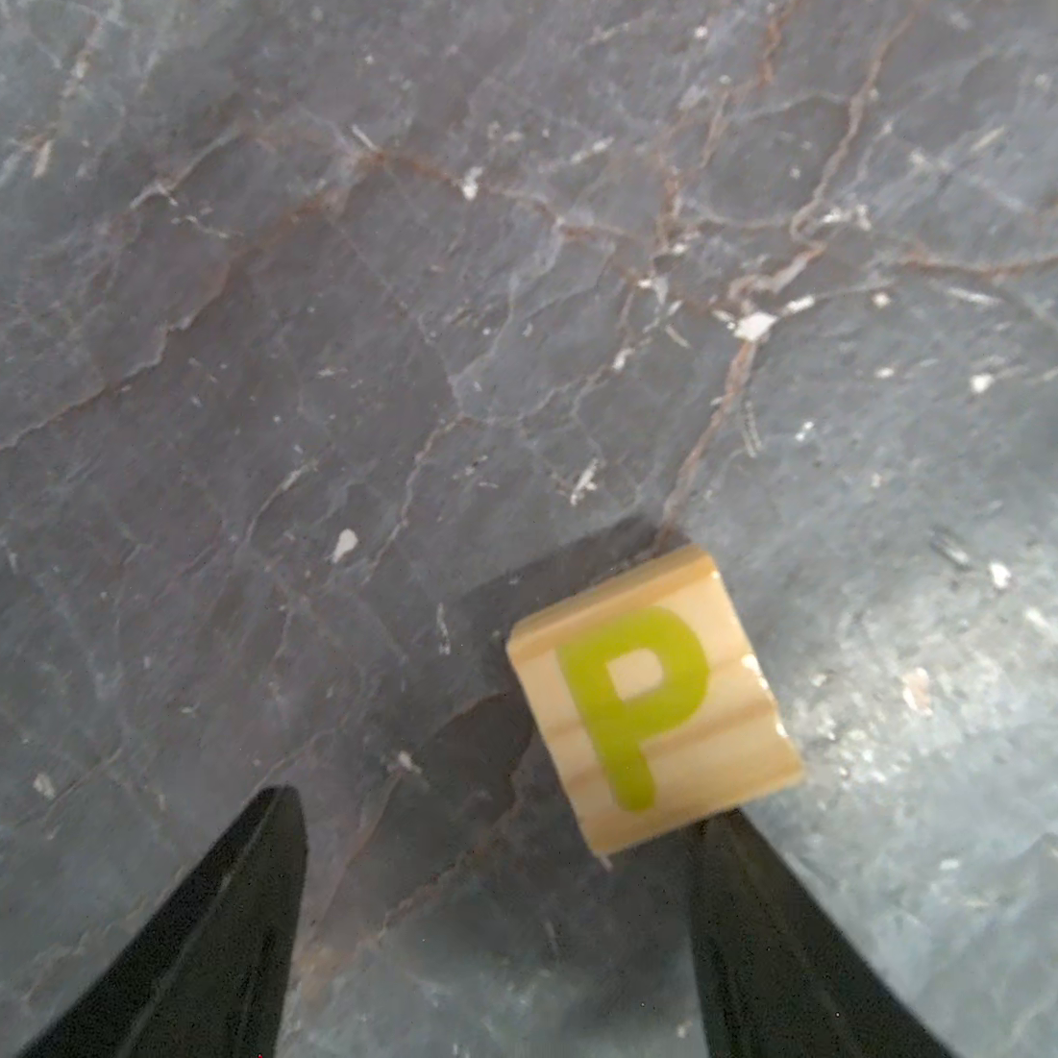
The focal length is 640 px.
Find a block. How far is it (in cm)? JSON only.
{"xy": [653, 707], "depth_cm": 8.5}
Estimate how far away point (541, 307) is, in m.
0.100
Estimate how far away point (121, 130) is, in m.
0.111
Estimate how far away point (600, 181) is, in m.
0.098
